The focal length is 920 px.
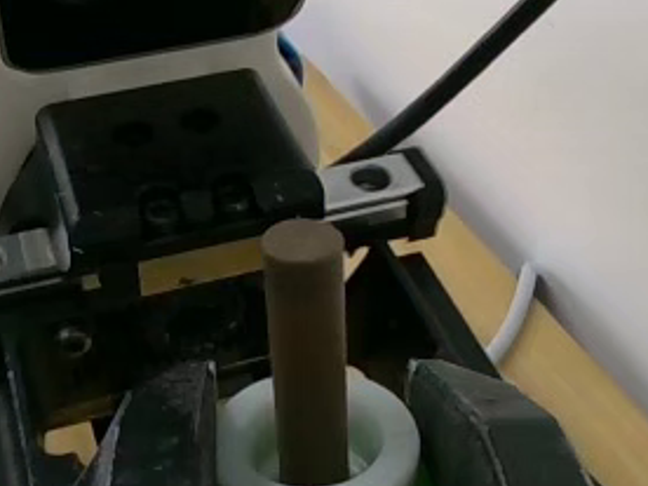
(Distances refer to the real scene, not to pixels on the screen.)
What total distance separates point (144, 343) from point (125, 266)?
0.61 inches

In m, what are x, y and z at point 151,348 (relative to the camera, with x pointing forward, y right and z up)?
(0.136, -0.026, -0.016)

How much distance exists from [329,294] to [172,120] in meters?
0.063

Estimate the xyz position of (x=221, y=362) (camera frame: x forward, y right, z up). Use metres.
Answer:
(0.141, -0.016, -0.019)

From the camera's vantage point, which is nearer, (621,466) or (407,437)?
(407,437)

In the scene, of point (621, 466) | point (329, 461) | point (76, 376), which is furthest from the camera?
point (621, 466)

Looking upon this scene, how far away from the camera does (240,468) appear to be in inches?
3.44

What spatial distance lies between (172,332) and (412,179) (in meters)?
0.043

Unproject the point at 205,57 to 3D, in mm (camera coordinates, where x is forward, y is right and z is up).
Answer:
(139, -18, 28)

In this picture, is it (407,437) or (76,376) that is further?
(76,376)

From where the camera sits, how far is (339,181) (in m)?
0.141

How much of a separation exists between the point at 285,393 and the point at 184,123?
0.063 metres

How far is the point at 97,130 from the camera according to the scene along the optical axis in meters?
0.132

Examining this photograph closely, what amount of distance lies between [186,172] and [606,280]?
0.278 metres

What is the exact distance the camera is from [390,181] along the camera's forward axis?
14.3cm

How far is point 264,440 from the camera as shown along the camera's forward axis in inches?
3.64

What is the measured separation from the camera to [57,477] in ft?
0.395

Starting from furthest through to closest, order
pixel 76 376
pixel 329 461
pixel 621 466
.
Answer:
pixel 621 466, pixel 76 376, pixel 329 461

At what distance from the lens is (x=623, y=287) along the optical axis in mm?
364

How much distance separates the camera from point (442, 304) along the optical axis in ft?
0.484

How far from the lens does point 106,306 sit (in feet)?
0.428

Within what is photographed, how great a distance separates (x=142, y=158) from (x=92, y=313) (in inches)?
0.93
